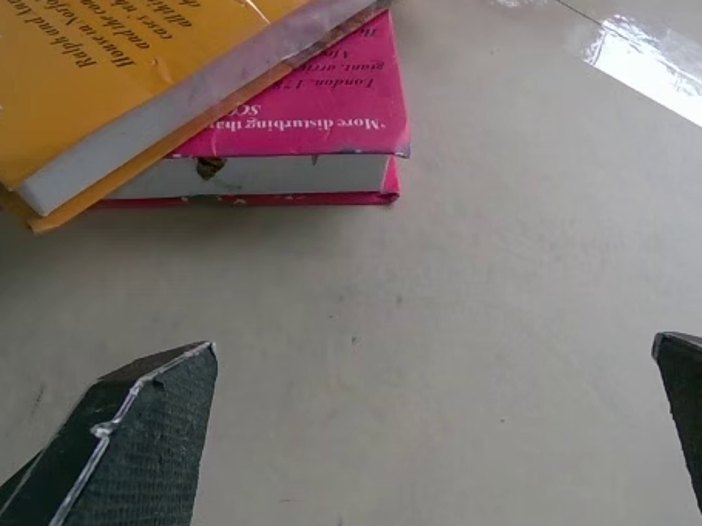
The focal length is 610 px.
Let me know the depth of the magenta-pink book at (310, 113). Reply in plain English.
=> The camera is 8 inches from the magenta-pink book at (310, 113).
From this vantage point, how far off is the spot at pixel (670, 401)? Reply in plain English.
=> It's about 4 inches away.
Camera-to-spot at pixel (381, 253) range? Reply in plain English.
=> Around 8 inches.
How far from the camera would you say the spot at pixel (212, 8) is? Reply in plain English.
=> Somewhere near 7 inches.
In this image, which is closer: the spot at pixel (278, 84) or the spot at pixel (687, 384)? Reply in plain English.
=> The spot at pixel (687, 384), I think.
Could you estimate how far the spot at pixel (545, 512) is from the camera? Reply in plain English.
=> Looks like 6 inches.
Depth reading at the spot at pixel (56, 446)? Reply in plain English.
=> About 3 inches from the camera.
